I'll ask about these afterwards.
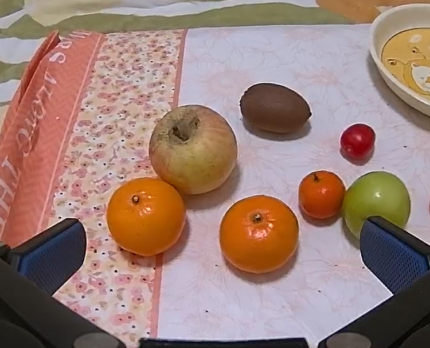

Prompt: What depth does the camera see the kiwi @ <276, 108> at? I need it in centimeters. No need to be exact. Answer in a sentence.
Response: The distance between the camera and the kiwi @ <276, 108> comes out to 38 cm.

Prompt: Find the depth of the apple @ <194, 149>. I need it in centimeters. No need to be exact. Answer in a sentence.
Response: The depth of the apple @ <194, 149> is 32 cm.

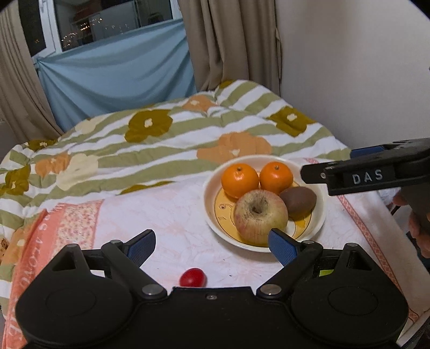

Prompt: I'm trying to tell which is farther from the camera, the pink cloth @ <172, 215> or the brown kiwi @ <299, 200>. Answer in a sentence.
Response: Between the pink cloth @ <172, 215> and the brown kiwi @ <299, 200>, the greater distance from the camera belongs to the pink cloth.

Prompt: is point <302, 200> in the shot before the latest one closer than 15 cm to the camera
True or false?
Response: False.

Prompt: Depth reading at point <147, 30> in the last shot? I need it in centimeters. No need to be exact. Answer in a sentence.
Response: The camera sees point <147, 30> in the last shot at a depth of 101 cm.

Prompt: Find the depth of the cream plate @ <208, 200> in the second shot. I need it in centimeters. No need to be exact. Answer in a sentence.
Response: The cream plate @ <208, 200> in the second shot is at a depth of 32 cm.

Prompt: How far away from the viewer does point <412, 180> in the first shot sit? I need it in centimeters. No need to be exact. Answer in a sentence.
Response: The distance between the camera and point <412, 180> in the first shot comes out to 36 cm.

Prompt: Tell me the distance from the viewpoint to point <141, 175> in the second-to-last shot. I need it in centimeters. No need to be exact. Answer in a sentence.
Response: From where the picture was taken, point <141, 175> in the second-to-last shot is about 39 cm away.

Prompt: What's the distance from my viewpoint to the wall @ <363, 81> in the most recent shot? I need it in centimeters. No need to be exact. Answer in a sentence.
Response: The wall @ <363, 81> in the most recent shot is at a depth of 62 cm.

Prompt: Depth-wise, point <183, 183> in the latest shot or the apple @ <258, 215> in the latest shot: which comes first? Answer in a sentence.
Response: The nearer to the camera, of point <183, 183> in the latest shot and the apple @ <258, 215> in the latest shot, is the apple @ <258, 215> in the latest shot.

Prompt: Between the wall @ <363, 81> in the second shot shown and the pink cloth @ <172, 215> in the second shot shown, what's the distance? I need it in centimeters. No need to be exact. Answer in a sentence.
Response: The direct distance between the wall @ <363, 81> in the second shot shown and the pink cloth @ <172, 215> in the second shot shown works out to 96 cm.

